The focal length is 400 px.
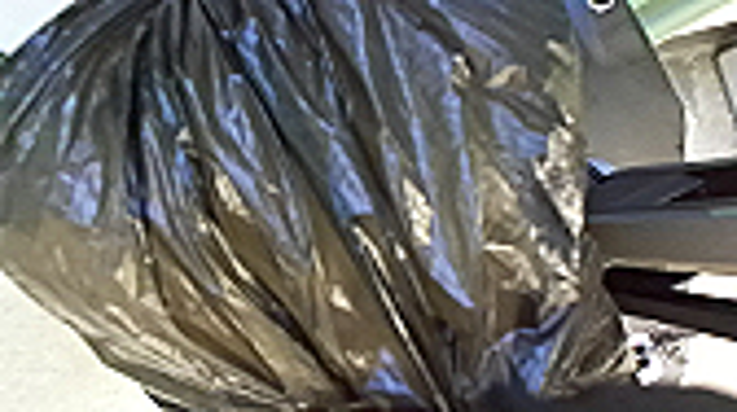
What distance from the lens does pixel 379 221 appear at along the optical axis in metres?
0.121

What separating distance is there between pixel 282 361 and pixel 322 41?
0.354 feet

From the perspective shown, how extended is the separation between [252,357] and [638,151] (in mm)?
552

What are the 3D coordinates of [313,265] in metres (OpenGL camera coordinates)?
(-0.017, -0.018, -0.123)

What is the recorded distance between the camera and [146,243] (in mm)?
137

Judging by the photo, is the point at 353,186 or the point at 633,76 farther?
the point at 633,76

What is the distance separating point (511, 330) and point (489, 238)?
31 millimetres

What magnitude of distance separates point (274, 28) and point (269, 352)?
10.9 cm

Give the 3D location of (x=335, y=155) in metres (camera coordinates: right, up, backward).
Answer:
(-0.010, 0.016, -0.124)

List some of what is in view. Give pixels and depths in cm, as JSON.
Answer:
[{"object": "black trash bag", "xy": [331, 221], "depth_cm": 12.3}]

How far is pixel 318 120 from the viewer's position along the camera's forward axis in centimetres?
12.6

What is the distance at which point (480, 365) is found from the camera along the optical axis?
0.412ft

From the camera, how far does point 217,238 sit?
0.133 metres

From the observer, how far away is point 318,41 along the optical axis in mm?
130

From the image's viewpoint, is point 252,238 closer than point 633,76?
Yes

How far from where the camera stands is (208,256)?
134 mm

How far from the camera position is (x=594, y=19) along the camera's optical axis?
0.496 m

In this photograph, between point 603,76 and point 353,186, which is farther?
point 603,76
